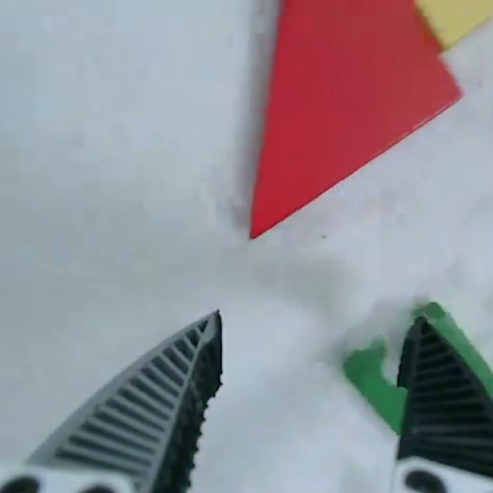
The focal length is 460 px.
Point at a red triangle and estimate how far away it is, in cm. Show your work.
Position in the image: (351, 92)
Edge pixels: (276, 36), (364, 165)
Span in pixels = sqrt((364 - 276)^2 + (165 - 36)^2) = 156 px
True span: about 3.9 cm
Distance from the camera = focal length * true span / span in pixels = 460 * 3.9 / 156 = 11.5 cm
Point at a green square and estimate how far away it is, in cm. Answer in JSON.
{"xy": [372, 375], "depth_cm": 13.7}
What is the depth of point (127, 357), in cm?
15.0
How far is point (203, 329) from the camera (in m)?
0.117
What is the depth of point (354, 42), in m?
0.113
